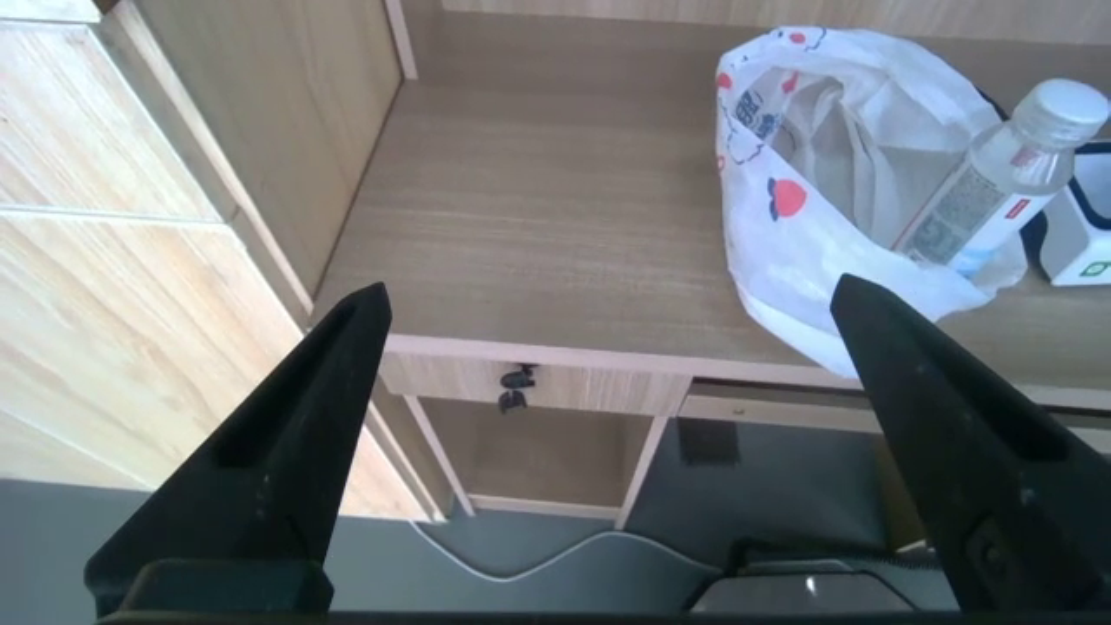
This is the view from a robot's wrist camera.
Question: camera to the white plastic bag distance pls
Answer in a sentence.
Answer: The camera is 0.574 metres from the white plastic bag.

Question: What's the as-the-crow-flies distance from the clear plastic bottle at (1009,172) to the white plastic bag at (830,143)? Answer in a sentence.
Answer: I get 0.250 metres.

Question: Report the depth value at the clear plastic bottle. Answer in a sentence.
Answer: It's 0.341 metres away.

